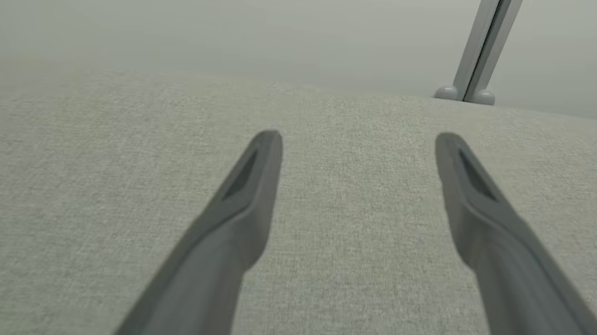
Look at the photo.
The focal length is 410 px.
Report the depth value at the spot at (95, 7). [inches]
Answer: Around 25.6 inches
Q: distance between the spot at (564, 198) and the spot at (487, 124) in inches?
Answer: Around 4.1 inches
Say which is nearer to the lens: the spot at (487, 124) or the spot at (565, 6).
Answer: The spot at (487, 124)
